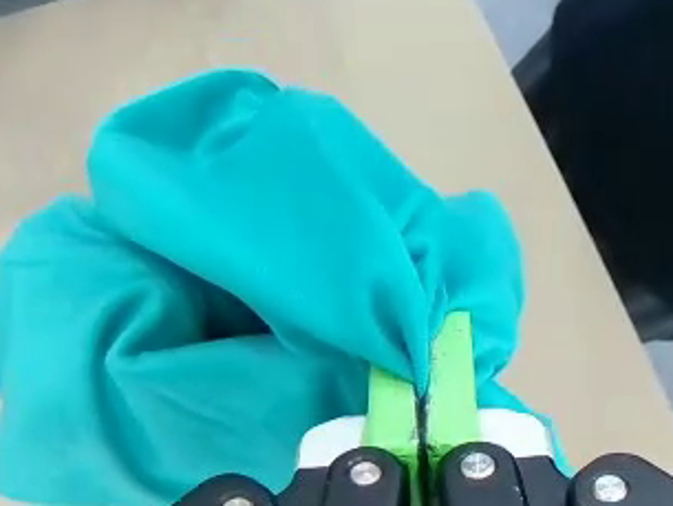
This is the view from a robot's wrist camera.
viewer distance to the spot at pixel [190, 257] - 0.168 m
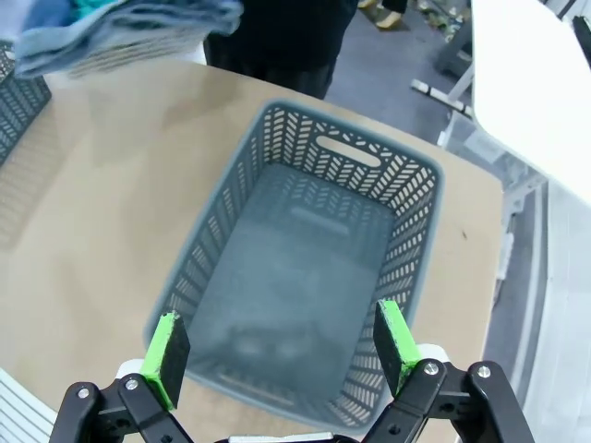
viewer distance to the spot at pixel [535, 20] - 0.851 m
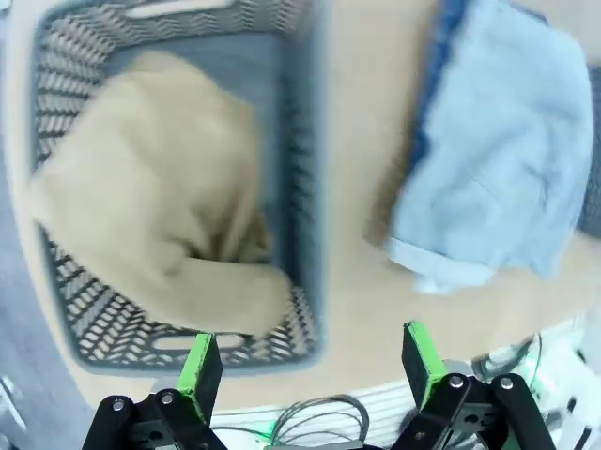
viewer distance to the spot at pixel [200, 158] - 0.215 m
